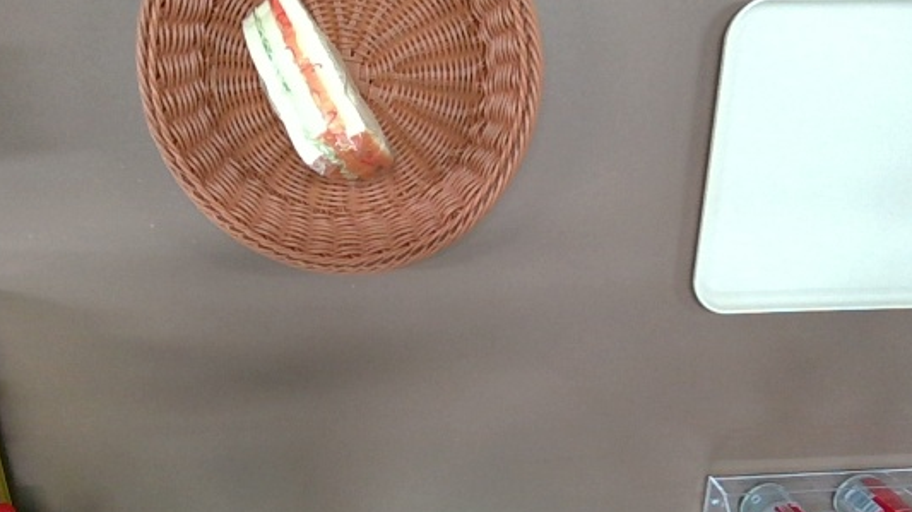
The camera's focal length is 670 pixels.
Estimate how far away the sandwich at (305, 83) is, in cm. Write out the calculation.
Actual size ~ 13.7 cm
Edge pixels: (259, 4), (361, 177)
Size in the image = sqrt((361 - 259)**2 + (177 - 4)**2) = 201 px
Distance = focal length * actual size / size in the image = 670 * 13.7 / 201 = 45.7 cm
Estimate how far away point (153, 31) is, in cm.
46.9
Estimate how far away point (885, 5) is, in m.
0.533
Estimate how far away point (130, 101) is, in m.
0.532
